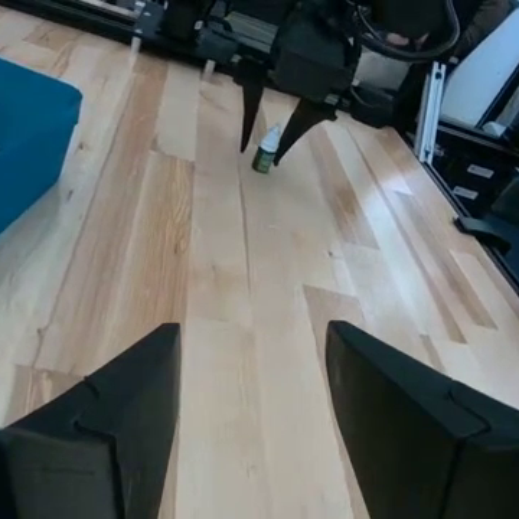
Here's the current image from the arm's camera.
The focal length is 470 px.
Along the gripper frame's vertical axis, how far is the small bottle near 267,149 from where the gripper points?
up 0.4 cm

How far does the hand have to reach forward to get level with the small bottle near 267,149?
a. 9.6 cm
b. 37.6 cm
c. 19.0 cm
b

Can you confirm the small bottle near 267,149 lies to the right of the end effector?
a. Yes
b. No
a

